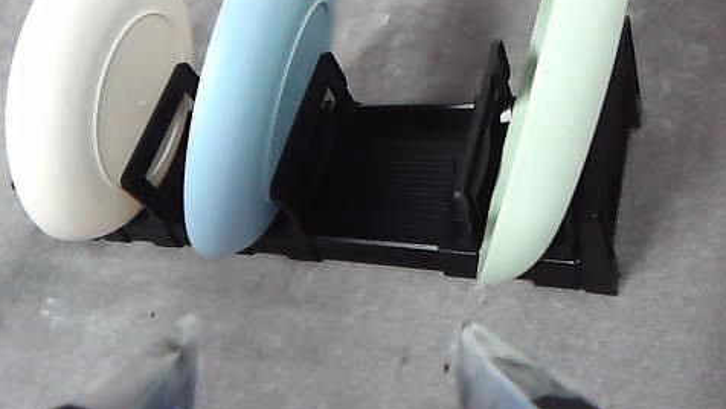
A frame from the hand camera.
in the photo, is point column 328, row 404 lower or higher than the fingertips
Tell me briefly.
In the photo, point column 328, row 404 appears lower than the fingertips.

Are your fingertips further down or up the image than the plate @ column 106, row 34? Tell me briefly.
In the image, the fingertips appear further down.

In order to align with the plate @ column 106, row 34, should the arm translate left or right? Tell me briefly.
For alignment with the plate @ column 106, row 34, the direction of travel is left.

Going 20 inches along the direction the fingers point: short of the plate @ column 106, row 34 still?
No.

